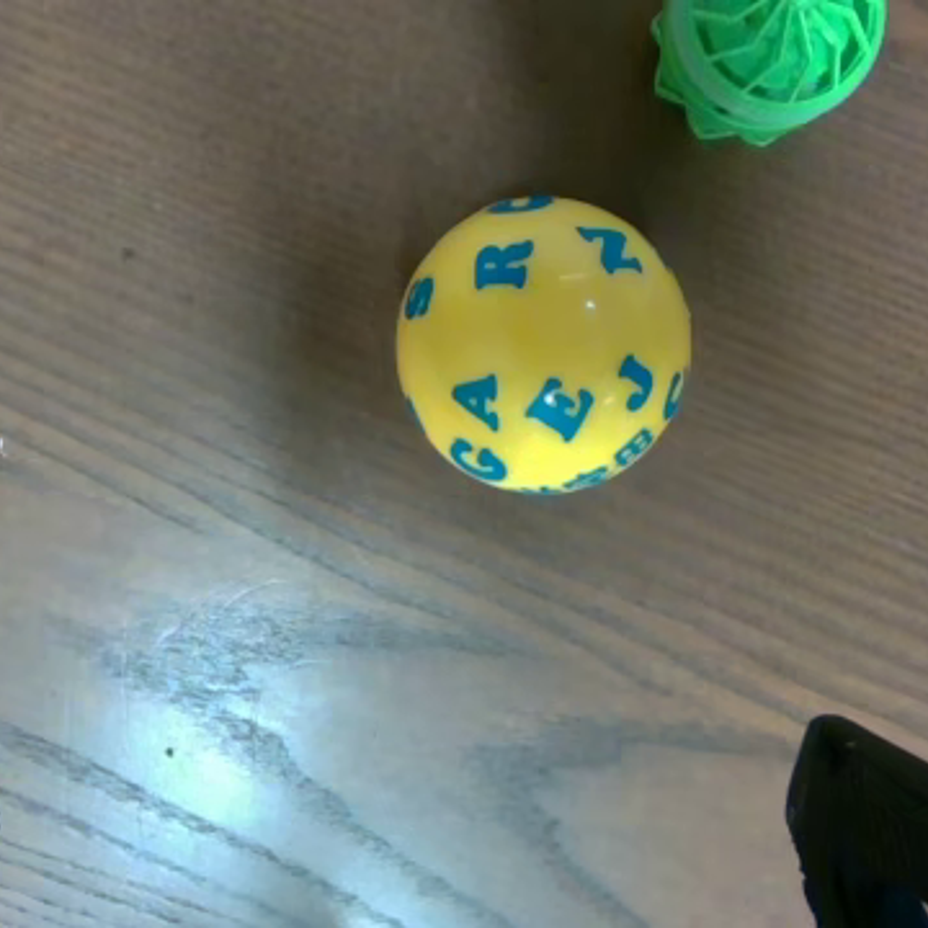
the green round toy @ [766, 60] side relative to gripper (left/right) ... right
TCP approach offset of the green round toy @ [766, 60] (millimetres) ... 149
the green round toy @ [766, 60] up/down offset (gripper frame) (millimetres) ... 72 up
